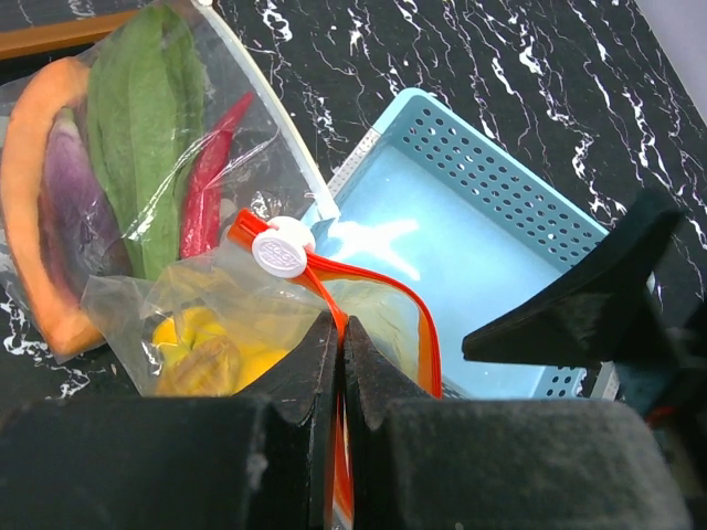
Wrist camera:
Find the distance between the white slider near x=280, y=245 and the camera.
0.119 m
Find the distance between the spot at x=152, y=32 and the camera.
0.365 m
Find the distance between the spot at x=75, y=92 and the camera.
0.355 m
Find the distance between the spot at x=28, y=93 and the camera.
0.348 m
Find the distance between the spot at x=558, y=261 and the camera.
0.461 m
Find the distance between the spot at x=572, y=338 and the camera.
0.218 m
